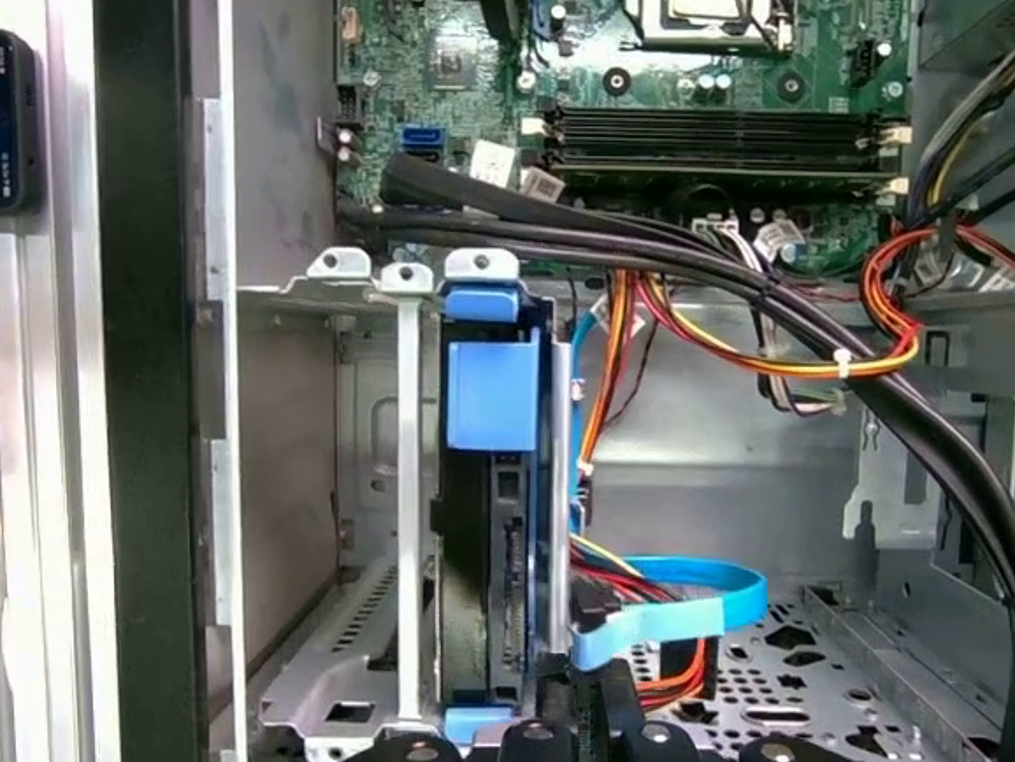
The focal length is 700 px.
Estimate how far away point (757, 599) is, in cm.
18.1
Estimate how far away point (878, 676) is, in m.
0.242
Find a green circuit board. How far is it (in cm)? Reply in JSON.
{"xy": [420, 62], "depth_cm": 29.5}
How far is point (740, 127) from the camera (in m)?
0.291
